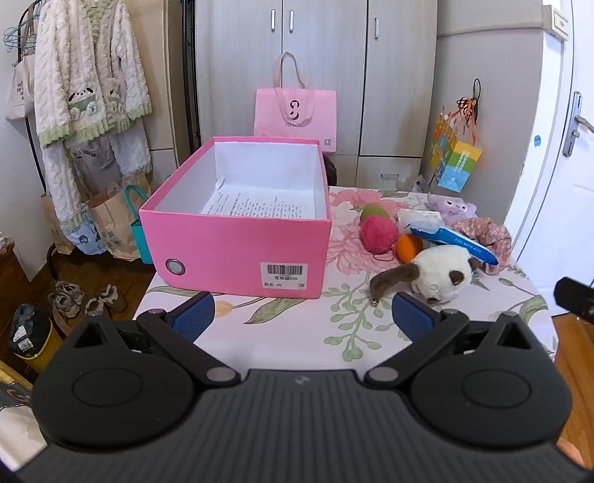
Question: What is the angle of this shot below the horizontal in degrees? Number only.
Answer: 35

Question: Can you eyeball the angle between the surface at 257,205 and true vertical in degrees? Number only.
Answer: 86

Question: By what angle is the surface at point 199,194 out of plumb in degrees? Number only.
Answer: 1

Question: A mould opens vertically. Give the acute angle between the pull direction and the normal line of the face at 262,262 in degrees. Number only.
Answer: 87

